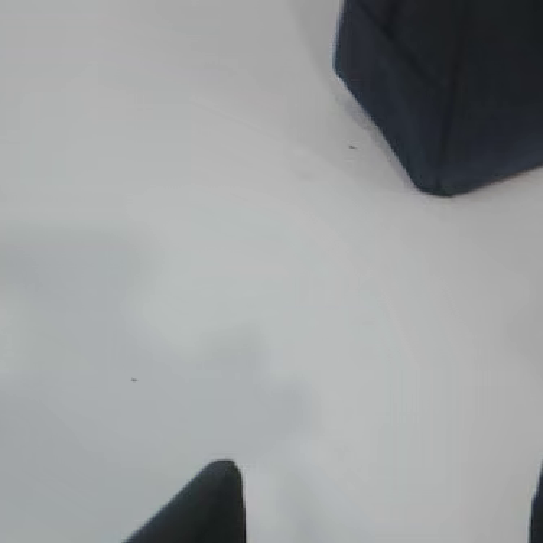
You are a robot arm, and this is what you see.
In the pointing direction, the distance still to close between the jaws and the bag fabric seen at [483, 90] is 27.8 cm.
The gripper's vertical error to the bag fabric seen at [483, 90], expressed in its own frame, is 5.3 cm up.
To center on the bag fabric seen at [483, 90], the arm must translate right.
